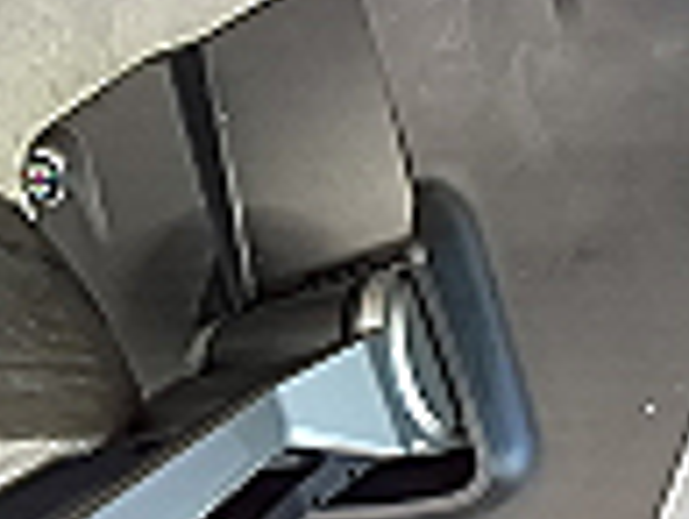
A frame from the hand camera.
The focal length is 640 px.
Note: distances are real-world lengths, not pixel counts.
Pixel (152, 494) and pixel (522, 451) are 26 cm apart.
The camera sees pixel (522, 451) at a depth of 42 cm.
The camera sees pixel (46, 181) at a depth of 64 cm.
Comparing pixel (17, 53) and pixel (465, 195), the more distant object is pixel (17, 53).
